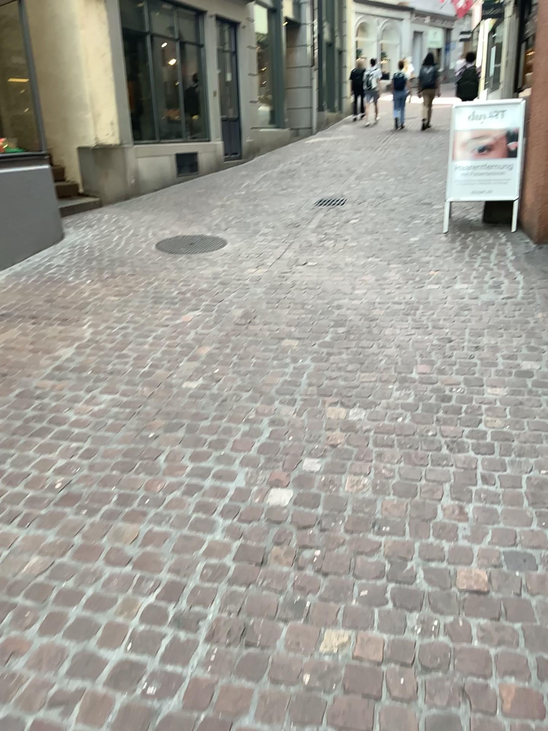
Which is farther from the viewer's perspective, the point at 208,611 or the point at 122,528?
the point at 122,528

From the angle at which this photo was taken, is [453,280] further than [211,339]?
Yes

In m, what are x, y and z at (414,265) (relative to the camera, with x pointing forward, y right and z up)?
(4.95, 1.15, 0.75)

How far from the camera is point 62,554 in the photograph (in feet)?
7.03

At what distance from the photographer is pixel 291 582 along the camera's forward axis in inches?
76.7

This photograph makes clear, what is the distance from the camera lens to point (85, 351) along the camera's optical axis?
3.77m

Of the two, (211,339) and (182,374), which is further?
(211,339)

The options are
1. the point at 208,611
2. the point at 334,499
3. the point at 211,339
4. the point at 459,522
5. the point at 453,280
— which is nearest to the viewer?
the point at 208,611

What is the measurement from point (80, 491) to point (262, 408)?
0.95m

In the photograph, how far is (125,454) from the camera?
2.70m

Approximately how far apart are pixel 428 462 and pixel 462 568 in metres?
0.59

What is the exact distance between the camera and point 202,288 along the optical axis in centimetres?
475

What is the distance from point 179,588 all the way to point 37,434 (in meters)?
1.32

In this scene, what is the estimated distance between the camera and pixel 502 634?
172cm

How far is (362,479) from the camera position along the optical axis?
7.95 ft

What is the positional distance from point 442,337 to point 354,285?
1155mm

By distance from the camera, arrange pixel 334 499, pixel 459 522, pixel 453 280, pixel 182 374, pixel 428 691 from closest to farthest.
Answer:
pixel 428 691, pixel 459 522, pixel 334 499, pixel 182 374, pixel 453 280

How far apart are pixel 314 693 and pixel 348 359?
2.07 m

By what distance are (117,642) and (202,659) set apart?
0.27 meters

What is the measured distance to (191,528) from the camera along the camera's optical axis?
223 cm

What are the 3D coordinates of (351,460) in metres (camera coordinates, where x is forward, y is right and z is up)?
(2.56, 0.33, -0.43)

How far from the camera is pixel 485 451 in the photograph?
2.53 meters

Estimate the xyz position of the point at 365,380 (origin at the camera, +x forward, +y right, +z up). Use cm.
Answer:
(320, 49, -12)
